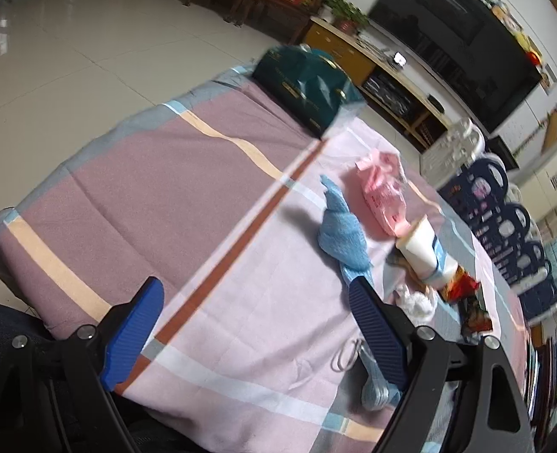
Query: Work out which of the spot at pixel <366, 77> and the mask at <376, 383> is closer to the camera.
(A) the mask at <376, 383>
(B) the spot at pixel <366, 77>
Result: (A) the mask at <376, 383>
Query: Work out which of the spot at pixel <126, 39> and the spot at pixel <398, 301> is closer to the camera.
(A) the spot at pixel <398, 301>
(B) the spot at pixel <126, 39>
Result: (A) the spot at pixel <398, 301>
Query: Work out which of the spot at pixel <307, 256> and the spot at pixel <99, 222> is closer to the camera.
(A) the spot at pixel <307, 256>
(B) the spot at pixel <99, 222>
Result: (B) the spot at pixel <99, 222>
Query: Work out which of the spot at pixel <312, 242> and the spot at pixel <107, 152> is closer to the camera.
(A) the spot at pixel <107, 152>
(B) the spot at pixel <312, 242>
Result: (A) the spot at pixel <107, 152>
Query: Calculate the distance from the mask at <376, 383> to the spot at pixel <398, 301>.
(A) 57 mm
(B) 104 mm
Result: (B) 104 mm
